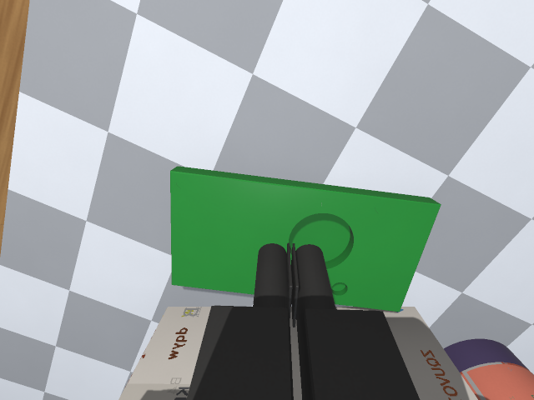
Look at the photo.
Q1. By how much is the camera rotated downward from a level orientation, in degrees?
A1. 69

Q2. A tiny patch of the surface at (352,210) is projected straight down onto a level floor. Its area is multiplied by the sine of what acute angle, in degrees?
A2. 90

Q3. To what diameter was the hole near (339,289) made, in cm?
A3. 0.8

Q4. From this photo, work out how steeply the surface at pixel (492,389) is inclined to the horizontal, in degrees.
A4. 90

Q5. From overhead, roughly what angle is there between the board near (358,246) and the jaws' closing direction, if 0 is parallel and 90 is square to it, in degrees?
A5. 6

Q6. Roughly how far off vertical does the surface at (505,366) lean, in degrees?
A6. 1

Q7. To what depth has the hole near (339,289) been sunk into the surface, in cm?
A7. 0.4

